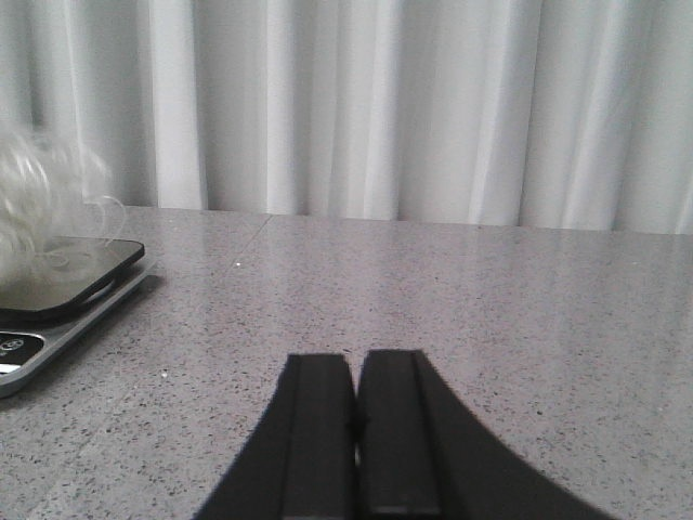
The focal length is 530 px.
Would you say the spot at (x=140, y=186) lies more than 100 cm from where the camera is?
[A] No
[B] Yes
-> A
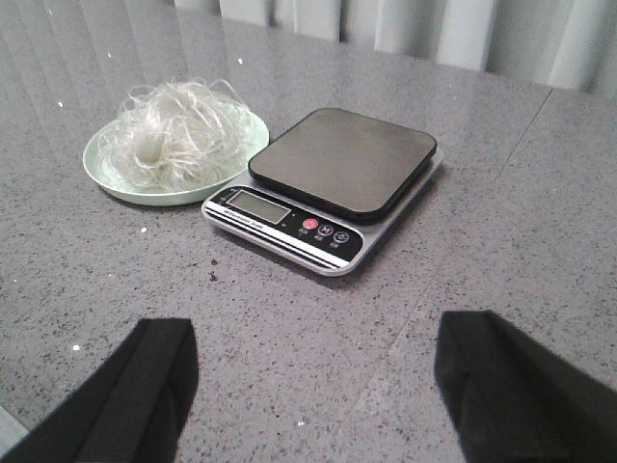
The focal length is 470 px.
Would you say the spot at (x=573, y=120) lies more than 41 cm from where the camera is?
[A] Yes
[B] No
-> A
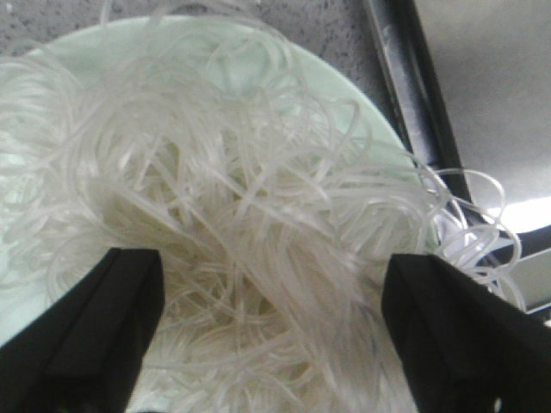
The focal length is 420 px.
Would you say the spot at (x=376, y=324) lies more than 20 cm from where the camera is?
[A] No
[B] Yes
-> A
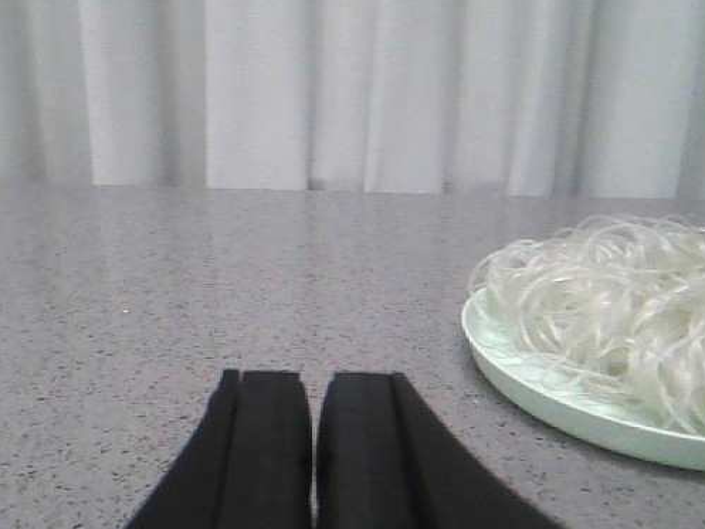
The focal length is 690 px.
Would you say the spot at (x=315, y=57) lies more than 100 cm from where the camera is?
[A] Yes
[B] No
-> B
